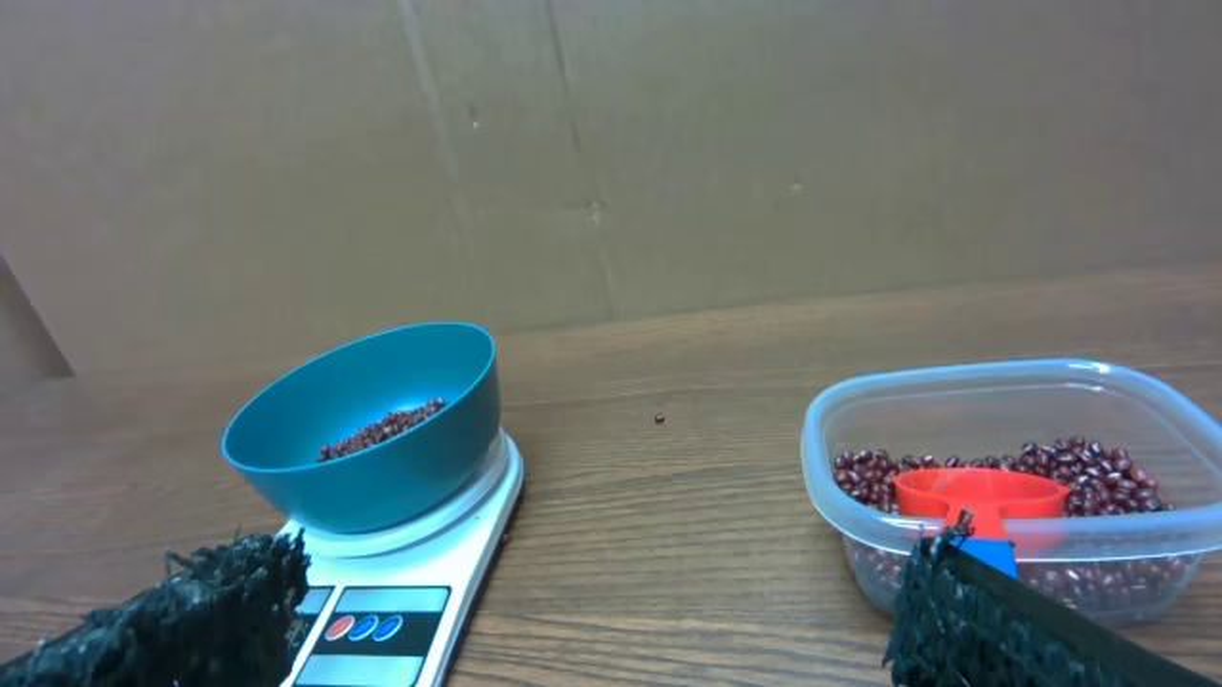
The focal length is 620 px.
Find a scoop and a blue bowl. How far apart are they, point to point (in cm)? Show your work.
Scoop: at (995, 487), depth ≈ 26.6 cm
Blue bowl: at (363, 493), depth ≈ 32.3 cm
Difference in the image plane ≈ 29.6 cm
Depth difference = 32.3 - 26.6 = 5.7 cm
Straight-line distance = √(difference in the image plane² + depth difference²) = √(29.6² + 5.7²) = 30.1 cm
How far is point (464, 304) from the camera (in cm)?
68.8
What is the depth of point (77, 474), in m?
0.589
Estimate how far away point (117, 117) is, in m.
0.679
